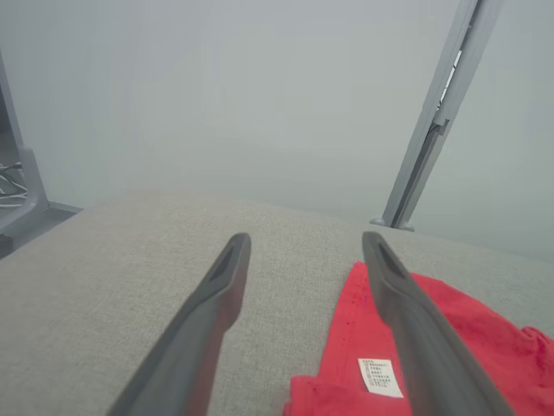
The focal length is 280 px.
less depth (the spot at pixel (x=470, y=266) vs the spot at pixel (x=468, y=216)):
spot at pixel (x=470, y=266)
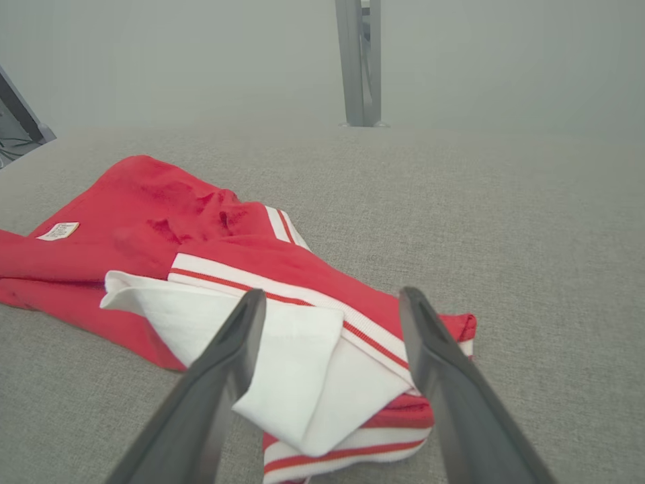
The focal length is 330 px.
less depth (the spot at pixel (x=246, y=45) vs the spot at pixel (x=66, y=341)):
spot at pixel (x=66, y=341)
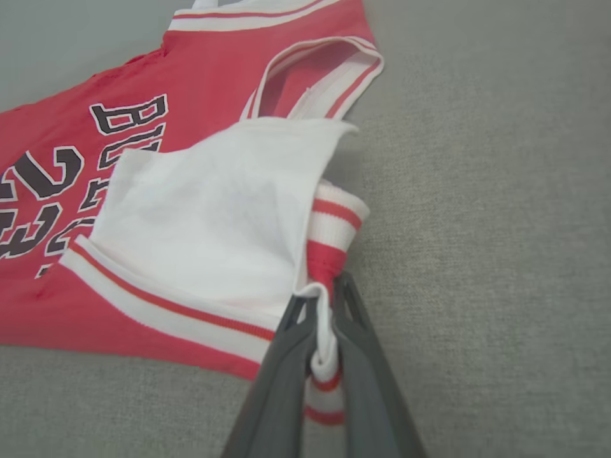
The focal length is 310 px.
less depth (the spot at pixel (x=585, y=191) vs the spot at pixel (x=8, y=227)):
spot at pixel (x=585, y=191)
